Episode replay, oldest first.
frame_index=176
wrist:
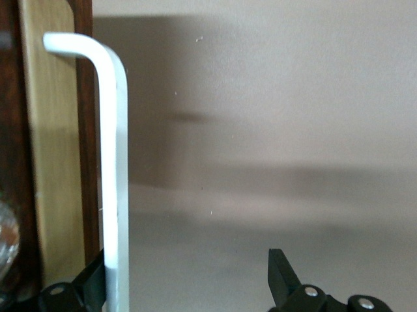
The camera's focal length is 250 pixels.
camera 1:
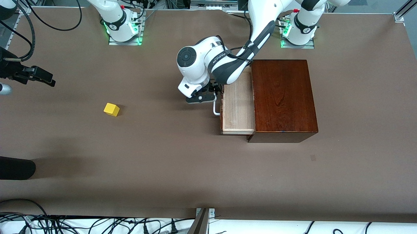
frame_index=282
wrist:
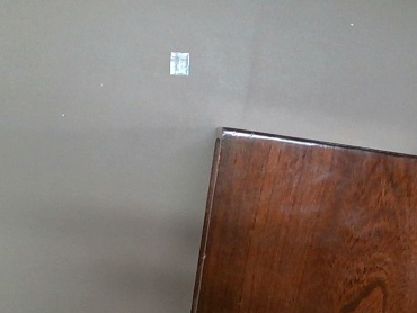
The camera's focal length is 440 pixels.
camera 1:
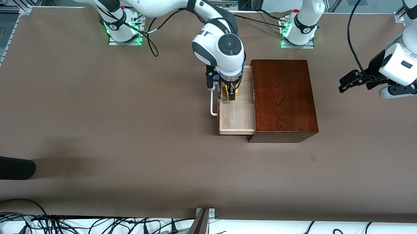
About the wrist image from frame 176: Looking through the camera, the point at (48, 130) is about 12 centimeters away.
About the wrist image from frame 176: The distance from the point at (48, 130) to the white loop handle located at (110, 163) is 4 centimeters.
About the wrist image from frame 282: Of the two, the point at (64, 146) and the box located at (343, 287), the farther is the point at (64, 146).
